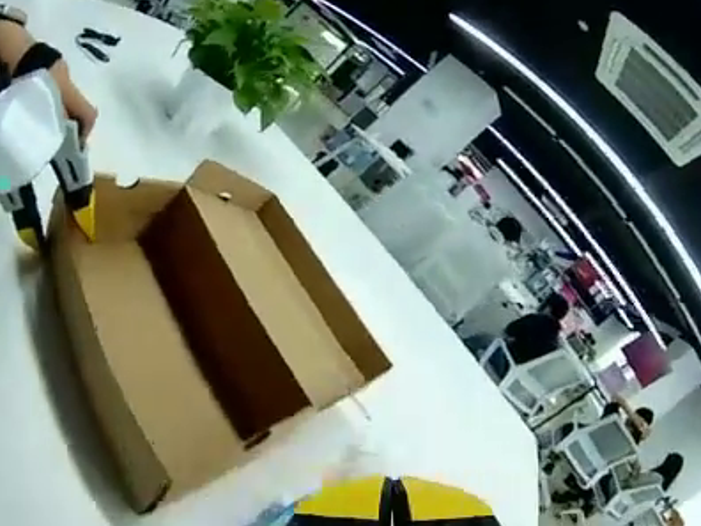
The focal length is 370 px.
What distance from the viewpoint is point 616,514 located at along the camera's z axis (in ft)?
6.55

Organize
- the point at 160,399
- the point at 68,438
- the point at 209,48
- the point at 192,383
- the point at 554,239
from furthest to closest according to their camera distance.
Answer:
1. the point at 554,239
2. the point at 209,48
3. the point at 192,383
4. the point at 160,399
5. the point at 68,438

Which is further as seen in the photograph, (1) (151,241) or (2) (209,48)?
(2) (209,48)

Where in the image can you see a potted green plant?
[248, 52]

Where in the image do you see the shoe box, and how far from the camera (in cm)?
(227,312), 35.7 cm

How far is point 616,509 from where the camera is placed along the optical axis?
2.00m

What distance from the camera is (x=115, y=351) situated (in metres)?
0.29

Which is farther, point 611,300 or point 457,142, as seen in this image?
point 457,142

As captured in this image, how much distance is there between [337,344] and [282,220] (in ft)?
0.63

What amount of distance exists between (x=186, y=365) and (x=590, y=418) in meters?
2.98

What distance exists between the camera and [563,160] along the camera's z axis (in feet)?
14.64

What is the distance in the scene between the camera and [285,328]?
0.36m

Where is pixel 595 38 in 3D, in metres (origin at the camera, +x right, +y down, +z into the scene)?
(1.749, -1.767, 1.959)

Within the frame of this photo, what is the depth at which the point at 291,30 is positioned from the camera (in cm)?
69.0

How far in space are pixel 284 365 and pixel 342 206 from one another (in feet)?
2.71

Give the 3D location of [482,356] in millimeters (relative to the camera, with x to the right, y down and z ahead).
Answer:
(874, 612, 2307)

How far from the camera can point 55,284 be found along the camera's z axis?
270 mm

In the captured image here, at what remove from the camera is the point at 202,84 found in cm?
66.5

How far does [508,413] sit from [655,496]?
2718 millimetres
